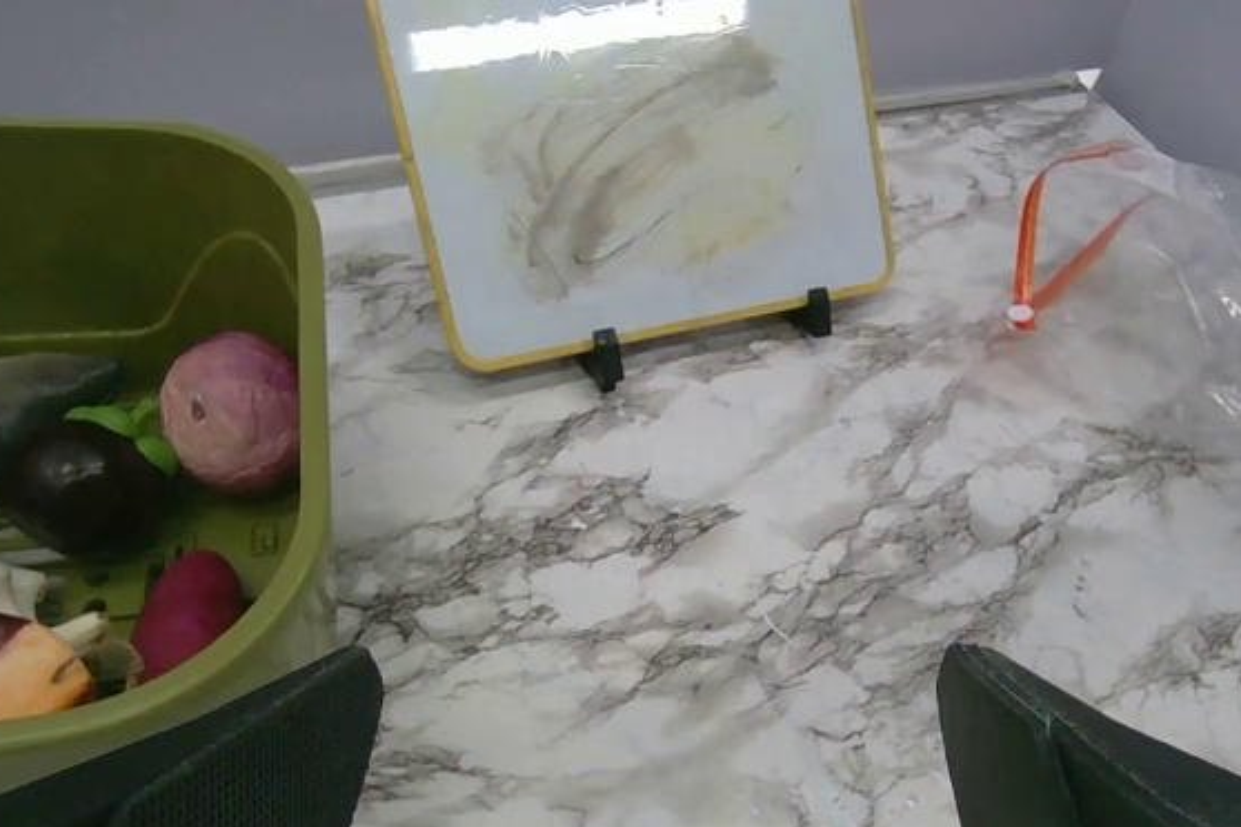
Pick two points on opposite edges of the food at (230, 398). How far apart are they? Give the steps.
True size ≈ 7.3 cm
Endpoints: (230, 332), (230, 492)
Size in pixels = 492 − 332 = 160 px
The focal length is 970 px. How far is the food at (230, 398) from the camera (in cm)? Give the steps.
Depth = focal length × true size ÷ size in pixels = 970 × 7.3 ÷ 160 = 44.3 cm
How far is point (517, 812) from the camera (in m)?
0.428
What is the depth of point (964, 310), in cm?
67.9
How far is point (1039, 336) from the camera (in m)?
0.678
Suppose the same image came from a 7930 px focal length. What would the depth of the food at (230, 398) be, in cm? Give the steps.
Depth = focal length × true size ÷ size in pixels = 7930 × 7.3 ÷ 160 = 361.8 cm
